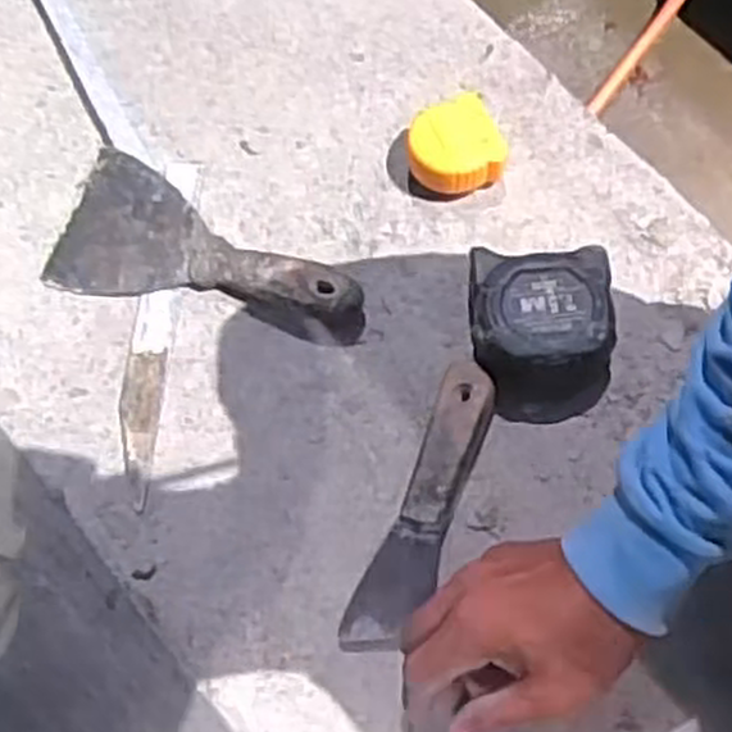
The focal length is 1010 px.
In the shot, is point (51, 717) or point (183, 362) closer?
point (51, 717)

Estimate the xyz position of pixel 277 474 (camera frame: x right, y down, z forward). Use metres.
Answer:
(-0.052, 0.066, 0.610)

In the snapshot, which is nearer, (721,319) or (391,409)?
(721,319)

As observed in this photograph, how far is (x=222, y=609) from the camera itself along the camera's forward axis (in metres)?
0.587

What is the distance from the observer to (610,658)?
1.455ft

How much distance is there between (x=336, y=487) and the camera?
603 mm

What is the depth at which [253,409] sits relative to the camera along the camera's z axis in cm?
62.9

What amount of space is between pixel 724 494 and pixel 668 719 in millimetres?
181

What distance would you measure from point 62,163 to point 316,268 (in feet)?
0.668

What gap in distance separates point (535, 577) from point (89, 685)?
26.9 centimetres

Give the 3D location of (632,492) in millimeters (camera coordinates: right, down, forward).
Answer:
(119, 57, 442)

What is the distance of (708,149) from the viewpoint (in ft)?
4.795

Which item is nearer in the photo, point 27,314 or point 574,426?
point 574,426

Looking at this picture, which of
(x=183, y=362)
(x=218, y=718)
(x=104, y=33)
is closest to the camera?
(x=218, y=718)

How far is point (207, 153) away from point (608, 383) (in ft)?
1.011

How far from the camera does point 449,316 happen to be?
63.7 centimetres

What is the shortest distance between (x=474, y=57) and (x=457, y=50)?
1.4 cm

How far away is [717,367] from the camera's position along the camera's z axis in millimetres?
414

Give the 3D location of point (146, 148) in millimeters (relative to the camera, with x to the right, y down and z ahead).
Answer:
(-145, -145, 701)

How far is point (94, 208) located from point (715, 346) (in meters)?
0.425

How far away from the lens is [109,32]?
740 millimetres

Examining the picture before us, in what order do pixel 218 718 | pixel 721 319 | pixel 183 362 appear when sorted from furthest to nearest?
pixel 183 362 → pixel 218 718 → pixel 721 319

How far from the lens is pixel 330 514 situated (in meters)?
0.598
